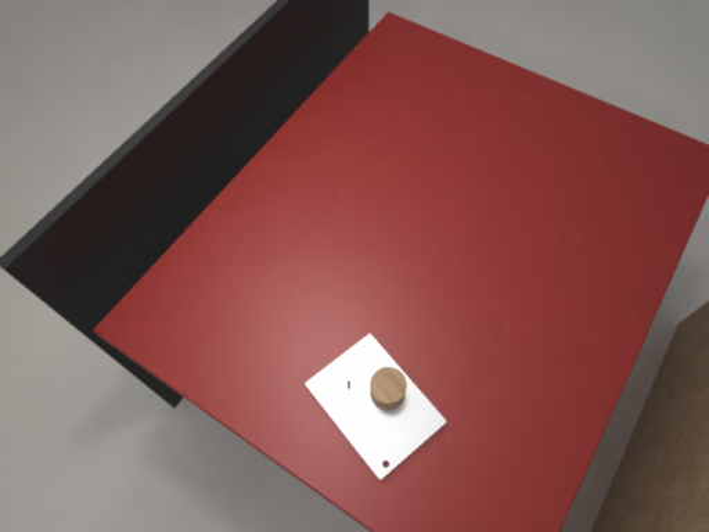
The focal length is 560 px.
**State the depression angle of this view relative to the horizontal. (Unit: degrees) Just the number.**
62

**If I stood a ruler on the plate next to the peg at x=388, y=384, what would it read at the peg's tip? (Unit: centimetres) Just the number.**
4.4

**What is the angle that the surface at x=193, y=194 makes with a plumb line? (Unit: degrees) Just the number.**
0

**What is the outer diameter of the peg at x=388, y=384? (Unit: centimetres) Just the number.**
5.4

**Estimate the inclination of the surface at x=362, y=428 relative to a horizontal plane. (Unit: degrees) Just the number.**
0

